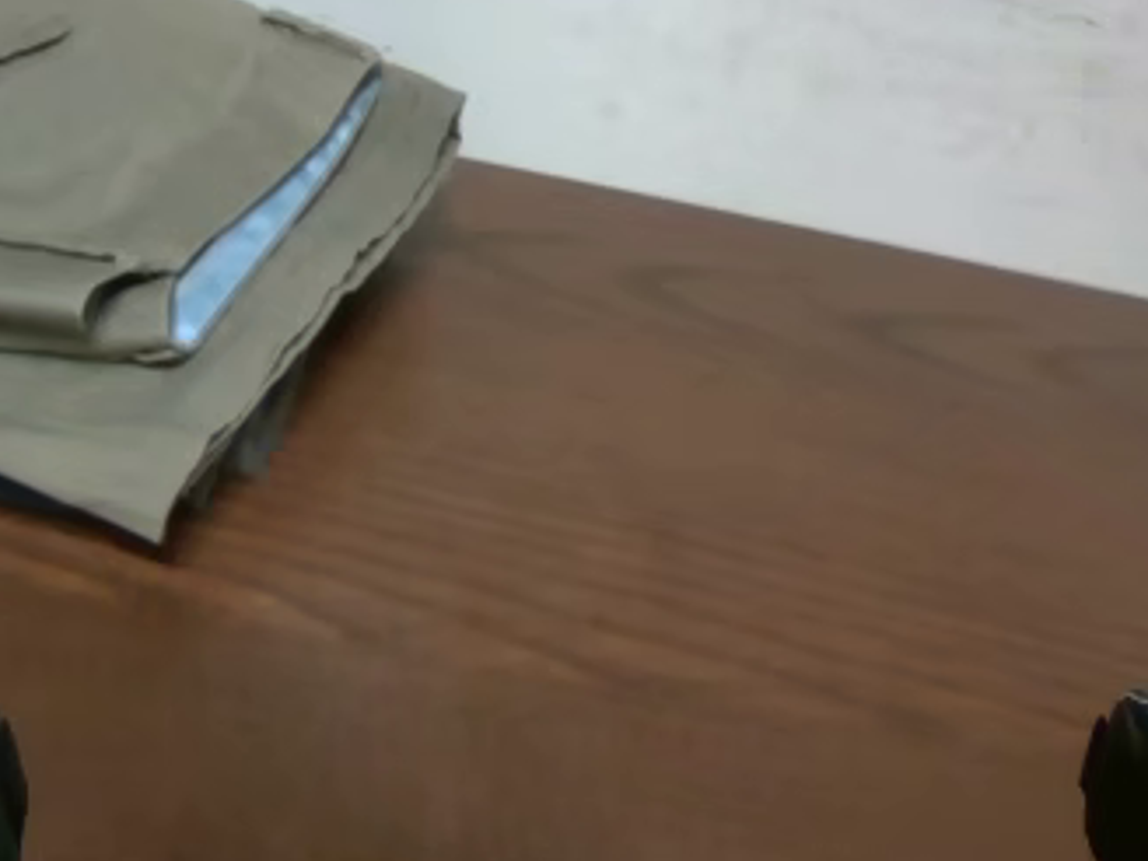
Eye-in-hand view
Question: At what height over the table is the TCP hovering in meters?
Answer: 0.164 m

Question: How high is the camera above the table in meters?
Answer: 0.242 m

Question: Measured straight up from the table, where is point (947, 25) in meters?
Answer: 0.121 m

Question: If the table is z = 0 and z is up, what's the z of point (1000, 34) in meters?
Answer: 0.123 m

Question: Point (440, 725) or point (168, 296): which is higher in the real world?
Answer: point (168, 296)

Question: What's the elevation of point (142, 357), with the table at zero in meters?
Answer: 0.049 m

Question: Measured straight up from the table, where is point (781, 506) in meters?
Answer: 0.000 m

